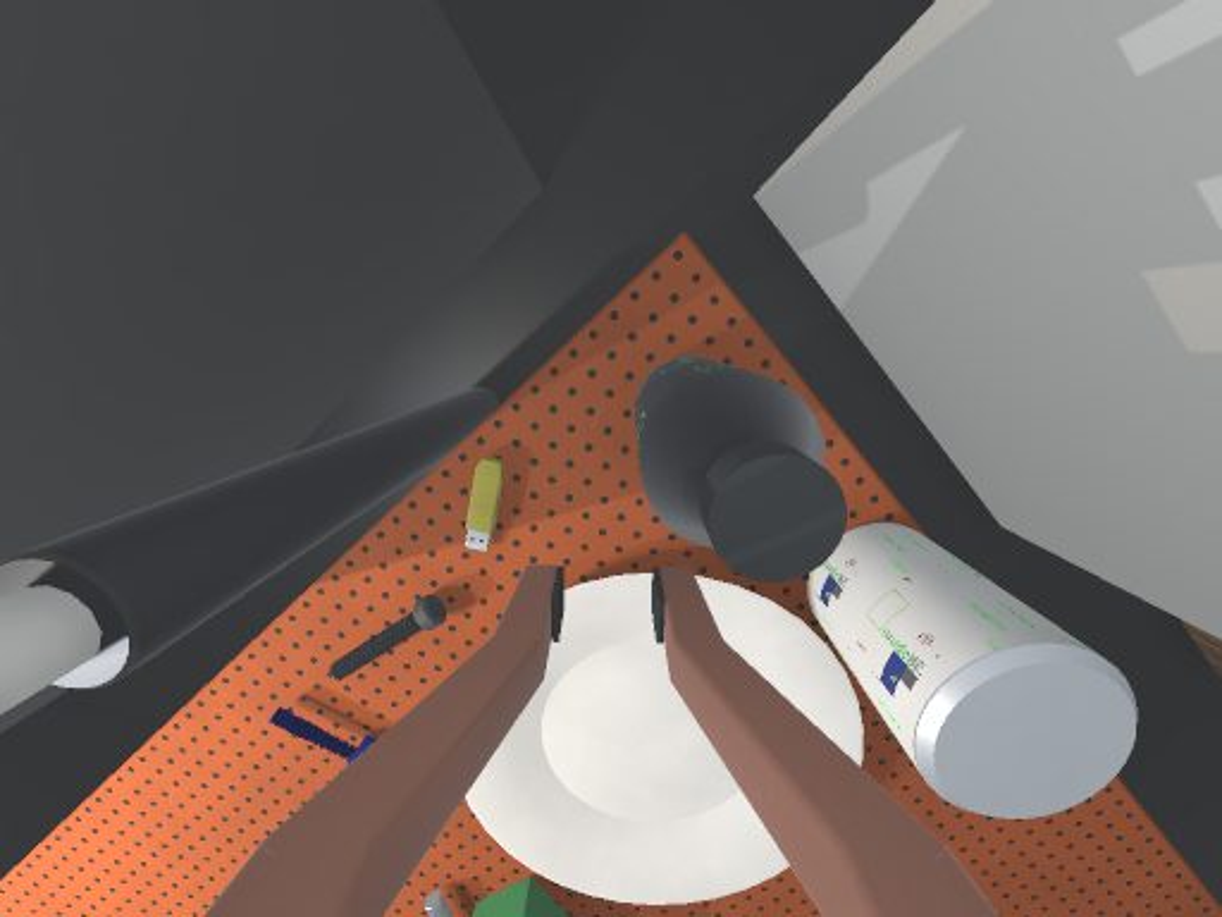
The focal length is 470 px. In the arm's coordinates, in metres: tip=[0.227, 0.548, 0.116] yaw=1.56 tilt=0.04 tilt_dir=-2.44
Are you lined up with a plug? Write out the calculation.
Plug: pixel (483, 502)
Spot straight below the gripper: (617, 453)
Offset right in the picture ≈ -0.071 m
Offset up in the picture ≈ -0.026 m
Picture right, in the arm's axes = (cos(yaw), sin(yaw)) = (cos(1.56), sin(1.56)) = (0.011, 1.000)
Picture up, in the arm's axes = (-sin(yaw), cos(yaw)) = (-1.000, 0.011)
Move = offset right · picture right + offset up · picture up = -0.071 · (0.011, 1.000) + (-0.026) · (-1.000, 0.011) = (0.025, -0.071) m
Target = tip + move = (0.227, 0.548) + (0.025, -0.071) = (0.252, 0.477) m
Distance to move = √(0.025² + (-0.071)²) = 0.075 m
Lined up (within 0.02 m)? 0.075 ≥ 0.02, so no
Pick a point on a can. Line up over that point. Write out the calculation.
Can: pixel (972, 677)
Spot straight below the gripper: (617, 453)
Offset right in the picture ≈ 0.122 m
Offset up in the picture ≈ -0.046 m
Picture right, in the arm's axes = (cos(yaw), sin(yaw)) = (cos(1.56), sin(1.56)) = (0.011, 1.000)
Picture up, in the arm's axes = (-sin(yaw), cos(yaw)) = (-1.000, 0.011)
Move = offset right · picture right + offset up · picture up = 0.122 · (0.011, 1.000) + (-0.046) · (-1.000, 0.011) = (0.047, 0.121) m
Target = tip + move = (0.227, 0.548) + (0.047, 0.121) = (0.274, 0.669) m
Distance to move = √(0.047² + 0.121²) = 0.130 m
Lined up to begin with (within 0.02 m)? 0.130 ≥ 0.02, so no
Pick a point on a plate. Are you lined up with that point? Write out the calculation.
Plate: pixel (638, 755)
Spot straight below the gripper: (617, 453)
Offset right in the picture ≈ 0.017 m
Offset up in the picture ≈ -0.196 m
Picture right, in the arm's axes = (cos(yaw), sin(yaw)) = (cos(1.56), sin(1.56)) = (0.011, 1.000)
Picture up, in the arm's axes = (-sin(yaw), cos(yaw)) = (-1.000, 0.011)
Move = offset right · picture right + offset up · picture up = 0.017 · (0.011, 1.000) + (-0.196) · (-1.000, 0.011) = (0.196, 0.015) m
Target = tip + move = (0.227, 0.548) + (0.196, 0.015) = (0.423, 0.563) m
Distance to move = √(0.196² + 0.015²) = 0.197 m
Lined up (within 0.02 m)? 0.197 ≥ 0.02, so no
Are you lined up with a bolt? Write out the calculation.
Bolt: pixel (421, 617)
Spot straight below the gripper: (617, 453)
Offset right in the picture ≈ -0.107 m
Offset up in the picture ≈ -0.090 m
Picture right, in the arm's axes = (cos(yaw), sin(yaw)) = (cos(1.56), sin(1.56)) = (0.011, 1.000)
Picture up, in the arm's axes = (-sin(yaw), cos(yaw)) = (-1.000, 0.011)
Move = offset right · picture right + offset up · picture up = -0.107 · (0.011, 1.000) + (-0.090) · (-1.000, 0.011) = (0.089, -0.108) m
Target = tip + move = (0.227, 0.548) + (0.089, -0.108) = (0.316, 0.440) m
Distance to move = √(0.089² + (-0.108)²) = 0.140 m
Lined up (within 0.02 m)? 0.140 ≥ 0.02, so no
